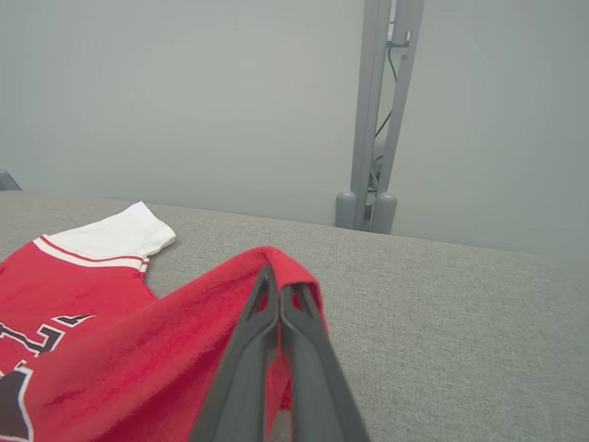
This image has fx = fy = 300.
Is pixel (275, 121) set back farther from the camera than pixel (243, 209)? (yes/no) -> no
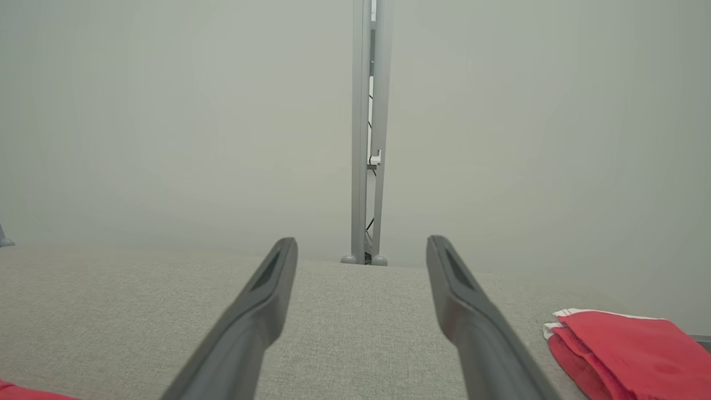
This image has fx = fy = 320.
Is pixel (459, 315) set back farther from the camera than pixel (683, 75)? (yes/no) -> no
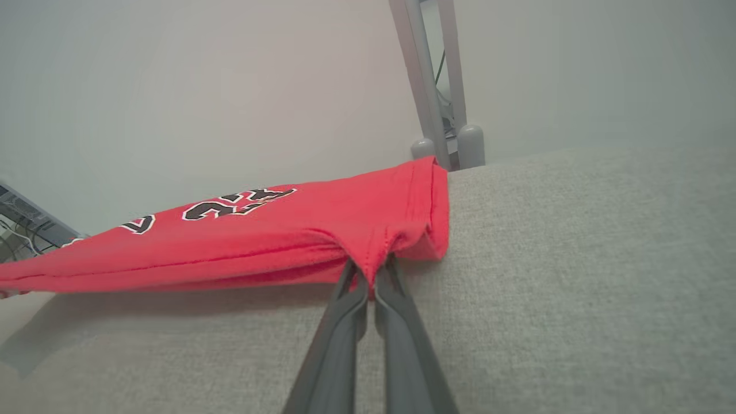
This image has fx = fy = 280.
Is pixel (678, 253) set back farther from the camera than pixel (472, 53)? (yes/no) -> no
